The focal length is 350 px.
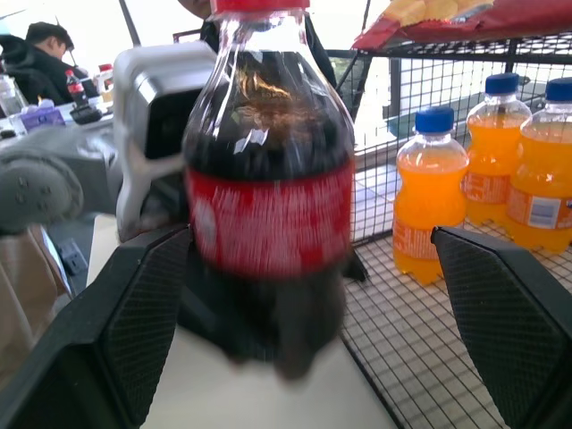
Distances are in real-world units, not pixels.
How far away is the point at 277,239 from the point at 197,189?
3.2cm

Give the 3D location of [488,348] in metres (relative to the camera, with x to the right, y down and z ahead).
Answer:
(0.045, 0.030, 0.076)

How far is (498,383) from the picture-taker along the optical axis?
73 millimetres

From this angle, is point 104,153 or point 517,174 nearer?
point 104,153

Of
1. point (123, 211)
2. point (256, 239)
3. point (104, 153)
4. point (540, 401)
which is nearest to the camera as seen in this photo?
point (540, 401)

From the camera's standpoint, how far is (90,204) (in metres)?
0.240

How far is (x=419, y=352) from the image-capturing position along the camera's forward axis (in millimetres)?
273

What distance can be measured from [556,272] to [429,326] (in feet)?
0.451

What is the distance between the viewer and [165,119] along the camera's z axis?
14.0 centimetres

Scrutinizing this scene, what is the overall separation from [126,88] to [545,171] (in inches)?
13.46

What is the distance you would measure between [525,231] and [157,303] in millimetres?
373

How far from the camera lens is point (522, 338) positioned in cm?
6.5

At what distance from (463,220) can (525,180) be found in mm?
74

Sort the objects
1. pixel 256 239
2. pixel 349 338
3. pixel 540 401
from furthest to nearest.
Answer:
1. pixel 349 338
2. pixel 256 239
3. pixel 540 401

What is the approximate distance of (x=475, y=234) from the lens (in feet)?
0.284

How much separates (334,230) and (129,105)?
96mm

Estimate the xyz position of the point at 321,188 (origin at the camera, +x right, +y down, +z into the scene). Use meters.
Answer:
(0.012, -0.007, 0.106)

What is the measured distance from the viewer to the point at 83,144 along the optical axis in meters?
0.237

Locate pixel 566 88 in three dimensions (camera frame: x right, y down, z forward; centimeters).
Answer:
(22.6, -9.9, 27.6)

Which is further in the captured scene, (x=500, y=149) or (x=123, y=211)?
(x=500, y=149)

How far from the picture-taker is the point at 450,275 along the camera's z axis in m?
0.093

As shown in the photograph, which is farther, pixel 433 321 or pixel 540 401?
pixel 433 321

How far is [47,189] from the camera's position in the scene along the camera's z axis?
0.766 ft
